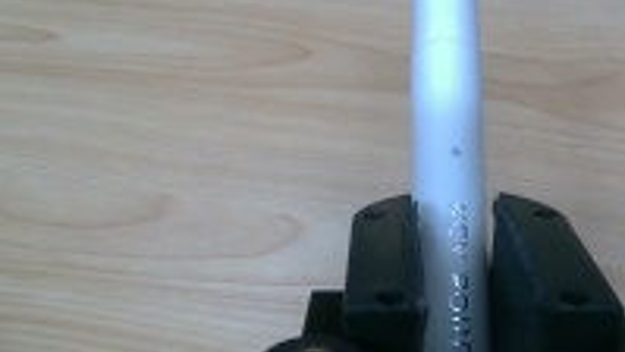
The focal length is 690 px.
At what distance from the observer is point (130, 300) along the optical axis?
0.191 metres

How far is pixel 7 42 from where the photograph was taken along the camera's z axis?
0.870 ft

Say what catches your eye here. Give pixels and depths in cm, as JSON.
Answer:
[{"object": "table", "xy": [36, 86], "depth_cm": 24.9}, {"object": "white pen", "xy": [450, 165], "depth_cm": 10.0}]

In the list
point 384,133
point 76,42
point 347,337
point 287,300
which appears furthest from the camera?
point 76,42

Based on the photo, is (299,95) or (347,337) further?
(299,95)

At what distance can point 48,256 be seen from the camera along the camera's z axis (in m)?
0.207

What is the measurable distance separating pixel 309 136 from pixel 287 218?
28mm

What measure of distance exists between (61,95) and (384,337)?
0.644 feet

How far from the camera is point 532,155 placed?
184mm

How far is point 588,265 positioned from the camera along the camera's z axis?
8.1 centimetres

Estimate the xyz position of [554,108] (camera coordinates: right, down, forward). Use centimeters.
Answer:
(6.9, -1.9, 19.0)

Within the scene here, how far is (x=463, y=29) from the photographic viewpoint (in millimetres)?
112

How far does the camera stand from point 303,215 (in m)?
0.192

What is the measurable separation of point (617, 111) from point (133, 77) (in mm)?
155

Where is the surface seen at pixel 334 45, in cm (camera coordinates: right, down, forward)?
(0.8, -4.2, 22.5)

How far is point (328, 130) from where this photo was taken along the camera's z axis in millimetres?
206

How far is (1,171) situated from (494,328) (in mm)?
187

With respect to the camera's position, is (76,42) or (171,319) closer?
(171,319)
